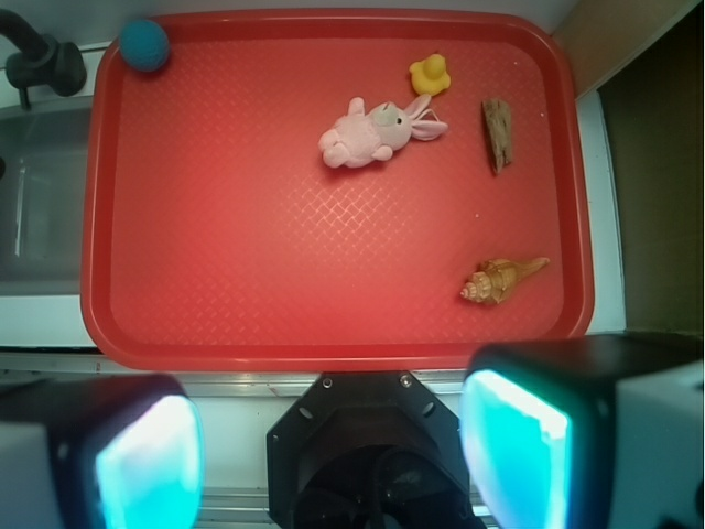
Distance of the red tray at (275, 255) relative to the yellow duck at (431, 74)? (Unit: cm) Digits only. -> 19.2
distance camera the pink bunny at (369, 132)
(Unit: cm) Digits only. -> 27.3
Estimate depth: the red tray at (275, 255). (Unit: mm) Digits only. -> 292
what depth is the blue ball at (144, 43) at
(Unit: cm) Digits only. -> 27.8
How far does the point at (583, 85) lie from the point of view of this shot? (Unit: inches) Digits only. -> 11.0
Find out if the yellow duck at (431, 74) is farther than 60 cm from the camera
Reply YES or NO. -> NO
